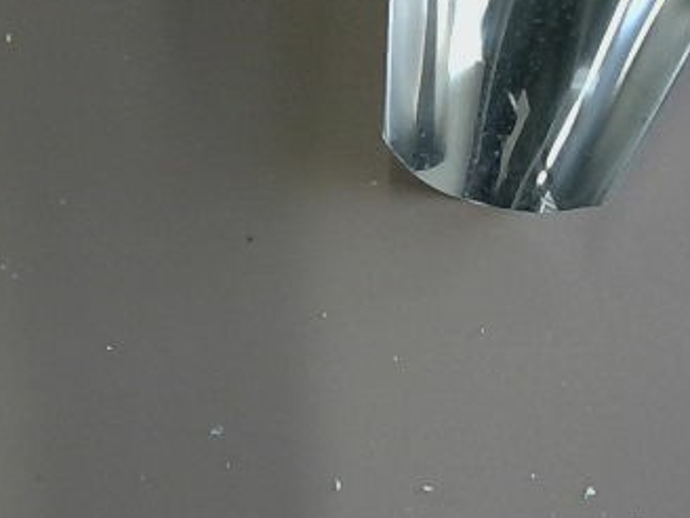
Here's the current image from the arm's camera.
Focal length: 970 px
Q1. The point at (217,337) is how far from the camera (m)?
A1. 0.316 m

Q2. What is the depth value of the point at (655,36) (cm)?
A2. 26.4 cm

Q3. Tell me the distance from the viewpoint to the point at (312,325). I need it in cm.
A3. 31.2 cm

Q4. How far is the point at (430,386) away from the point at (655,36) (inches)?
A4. 5.0 in

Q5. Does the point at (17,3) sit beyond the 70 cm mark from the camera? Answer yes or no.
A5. No

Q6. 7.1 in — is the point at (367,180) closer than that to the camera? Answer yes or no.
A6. No

